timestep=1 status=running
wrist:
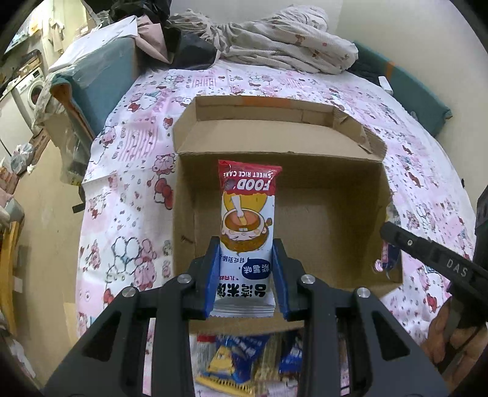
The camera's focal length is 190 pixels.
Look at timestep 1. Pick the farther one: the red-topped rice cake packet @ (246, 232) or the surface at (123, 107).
the surface at (123, 107)
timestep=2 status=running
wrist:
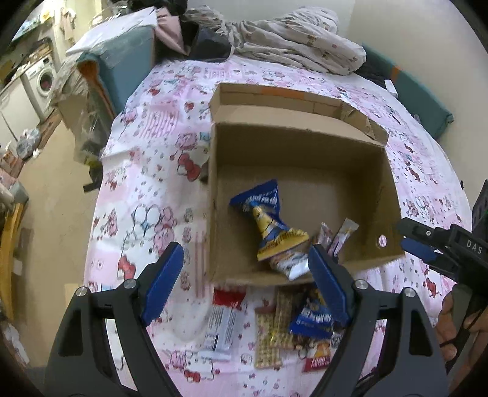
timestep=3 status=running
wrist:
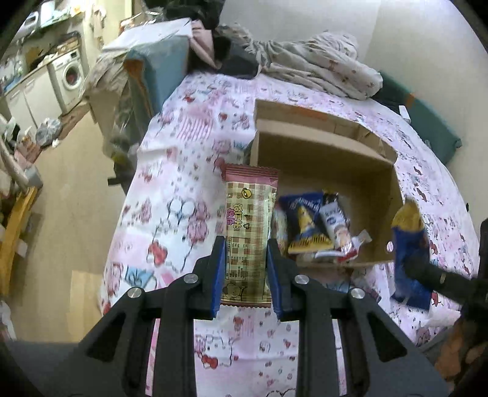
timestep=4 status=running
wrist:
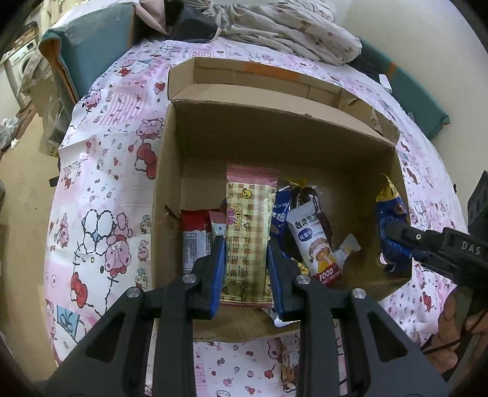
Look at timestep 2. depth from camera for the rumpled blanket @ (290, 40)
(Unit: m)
about 0.682 m
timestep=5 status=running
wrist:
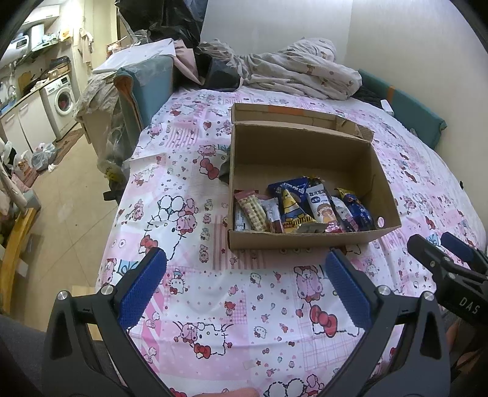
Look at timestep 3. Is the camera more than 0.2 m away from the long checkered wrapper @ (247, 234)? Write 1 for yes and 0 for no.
0
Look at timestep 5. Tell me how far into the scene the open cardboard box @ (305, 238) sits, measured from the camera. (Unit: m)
about 0.229 m
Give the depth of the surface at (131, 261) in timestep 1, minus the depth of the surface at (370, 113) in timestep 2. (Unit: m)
-0.322 m
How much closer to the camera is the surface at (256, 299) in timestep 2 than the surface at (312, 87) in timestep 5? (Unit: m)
0.655 m
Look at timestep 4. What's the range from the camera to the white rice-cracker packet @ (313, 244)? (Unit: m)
about 0.195 m
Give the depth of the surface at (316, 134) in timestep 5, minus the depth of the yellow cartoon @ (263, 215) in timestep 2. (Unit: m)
0.063 m
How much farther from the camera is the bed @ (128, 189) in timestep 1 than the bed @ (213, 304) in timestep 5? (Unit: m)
0.076 m
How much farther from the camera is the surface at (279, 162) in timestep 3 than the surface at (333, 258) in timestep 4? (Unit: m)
0.133 m
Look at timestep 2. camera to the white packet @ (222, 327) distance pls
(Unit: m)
about 0.200 m
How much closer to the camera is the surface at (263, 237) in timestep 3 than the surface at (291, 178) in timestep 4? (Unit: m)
0.140 m
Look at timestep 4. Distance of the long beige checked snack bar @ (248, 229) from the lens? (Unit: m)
about 0.115 m
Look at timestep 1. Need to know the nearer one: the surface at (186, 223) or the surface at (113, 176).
the surface at (186, 223)
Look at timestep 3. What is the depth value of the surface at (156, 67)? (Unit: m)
about 0.355 m
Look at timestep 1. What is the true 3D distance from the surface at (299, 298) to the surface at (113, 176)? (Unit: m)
about 0.379 m
